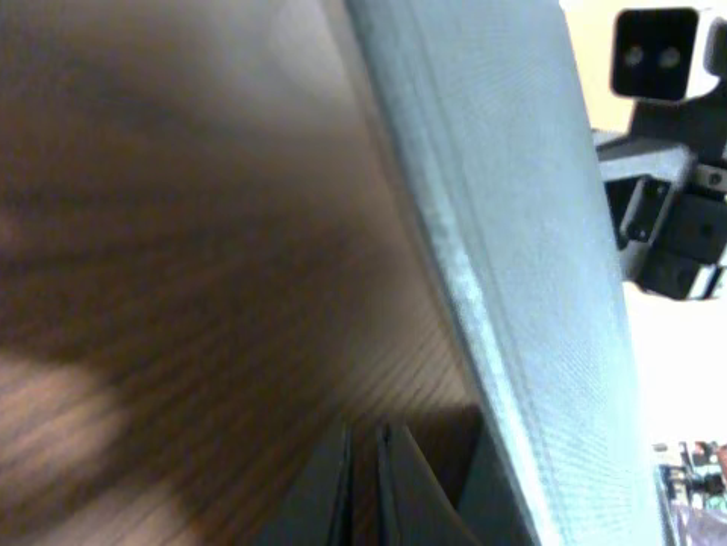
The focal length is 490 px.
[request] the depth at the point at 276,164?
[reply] The camera is 17.2 centimeters from the point at 276,164.
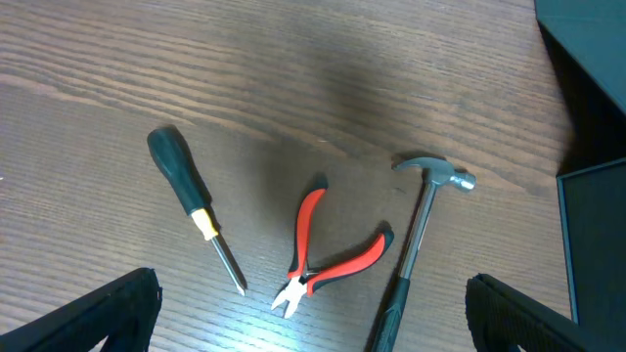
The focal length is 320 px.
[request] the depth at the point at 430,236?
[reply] The camera is 26.5 centimeters from the point at 430,236.
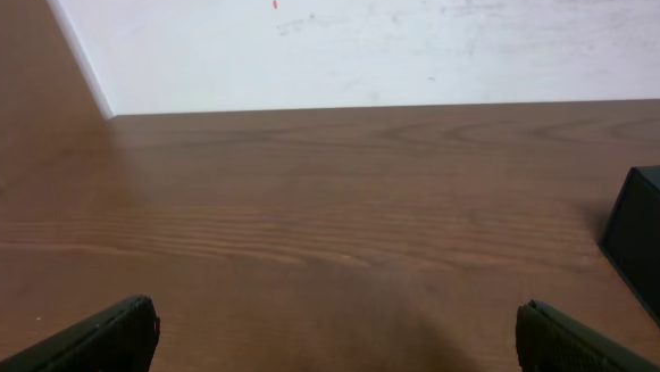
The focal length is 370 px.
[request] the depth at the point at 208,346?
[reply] The camera is 27.8 centimeters from the point at 208,346.
